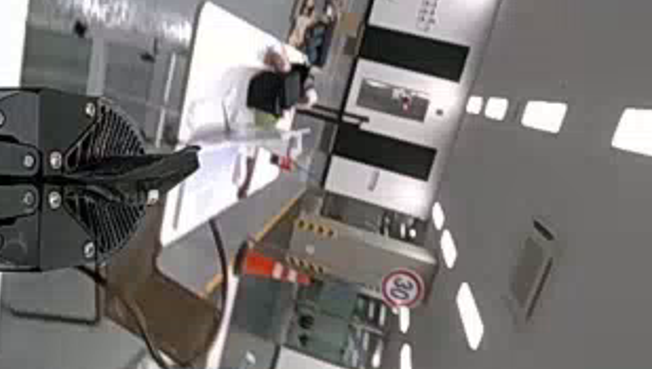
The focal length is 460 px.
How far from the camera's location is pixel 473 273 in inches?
223.15

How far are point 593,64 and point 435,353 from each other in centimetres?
413.1

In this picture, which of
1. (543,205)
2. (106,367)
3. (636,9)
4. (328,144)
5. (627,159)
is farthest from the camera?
(328,144)

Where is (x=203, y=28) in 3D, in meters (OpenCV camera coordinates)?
(-0.284, -0.361, 1.030)

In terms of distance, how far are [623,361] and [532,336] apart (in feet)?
3.779

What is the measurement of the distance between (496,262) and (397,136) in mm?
4799

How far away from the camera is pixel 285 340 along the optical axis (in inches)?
411.06

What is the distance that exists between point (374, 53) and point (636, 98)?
6386 millimetres

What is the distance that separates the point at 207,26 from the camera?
41.06 inches

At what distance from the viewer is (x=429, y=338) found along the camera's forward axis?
6.912 meters

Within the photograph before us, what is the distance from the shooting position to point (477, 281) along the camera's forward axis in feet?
17.679

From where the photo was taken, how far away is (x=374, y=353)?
406.21 inches

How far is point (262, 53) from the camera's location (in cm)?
149.7

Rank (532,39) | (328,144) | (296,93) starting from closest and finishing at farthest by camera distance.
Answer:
(296,93) < (532,39) < (328,144)

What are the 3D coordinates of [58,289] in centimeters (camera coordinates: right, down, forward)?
(-124.6, 49.2, 202.5)

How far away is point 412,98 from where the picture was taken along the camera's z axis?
30.320 feet

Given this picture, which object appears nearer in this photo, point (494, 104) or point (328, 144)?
point (494, 104)

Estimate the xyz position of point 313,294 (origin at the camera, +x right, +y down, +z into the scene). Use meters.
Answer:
(-0.302, 2.421, 10.111)

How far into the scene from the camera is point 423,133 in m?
9.353

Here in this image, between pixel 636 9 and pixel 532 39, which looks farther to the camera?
pixel 532 39

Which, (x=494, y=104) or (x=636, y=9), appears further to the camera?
(x=494, y=104)

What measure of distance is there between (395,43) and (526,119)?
14.266ft

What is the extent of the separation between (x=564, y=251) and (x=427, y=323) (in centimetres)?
404.2
